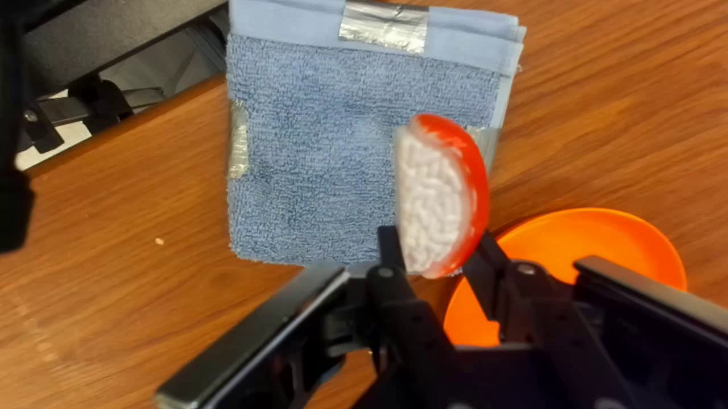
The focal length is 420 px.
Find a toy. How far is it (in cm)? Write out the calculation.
Location: (432, 196)
Edge pixels: (439, 116), (444, 277)
Span in the image = √((444 − 439)² + (277 − 116)²) = 161 px
Actual span ≈ 5.6 cm
Distance from the camera = focal length × actual span ÷ span in the image = 420 × 5.6 ÷ 161 = 14.6 cm
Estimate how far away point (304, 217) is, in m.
0.264
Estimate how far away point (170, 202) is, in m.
0.278
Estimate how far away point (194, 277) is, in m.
0.297
